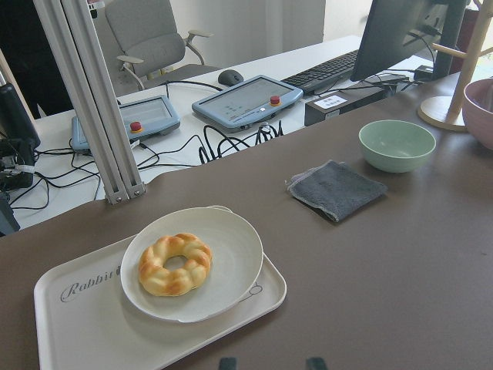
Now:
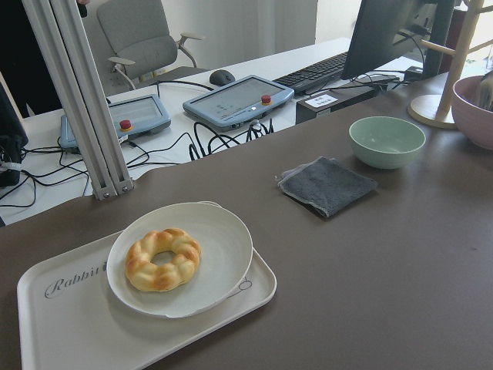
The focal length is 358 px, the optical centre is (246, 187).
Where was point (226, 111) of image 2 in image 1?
[235, 112]
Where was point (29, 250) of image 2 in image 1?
[44, 254]
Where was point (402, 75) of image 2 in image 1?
[412, 74]
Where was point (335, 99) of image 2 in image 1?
[344, 100]
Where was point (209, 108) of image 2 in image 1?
[218, 109]
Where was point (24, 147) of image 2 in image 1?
[36, 149]
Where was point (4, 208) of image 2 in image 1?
[18, 210]
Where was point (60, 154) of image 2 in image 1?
[72, 156]
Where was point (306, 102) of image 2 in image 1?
[315, 103]
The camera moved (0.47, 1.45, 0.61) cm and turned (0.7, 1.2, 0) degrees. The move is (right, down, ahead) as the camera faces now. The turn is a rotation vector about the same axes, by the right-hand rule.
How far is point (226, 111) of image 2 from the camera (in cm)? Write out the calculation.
Match in image 1: (235, 112)
Lens distortion: small
Corrected for the turn = (235, 112) rotated by (-0.7, -1.2, 0) degrees = (228, 116)
Parallax in y = 116 - 111 = 5 px, too small to triangulate
Depth by eye ≈ 104.7 cm
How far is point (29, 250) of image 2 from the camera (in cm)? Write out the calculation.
Match in image 1: (44, 254)
Lens distortion: small
Corrected for the turn = (44, 254) rotated by (-0.7, -1.2, 0) degrees = (33, 259)
Parallax in y = 259 - 250 = 9 px, too small to triangulate
Depth by eye ≈ 54.5 cm
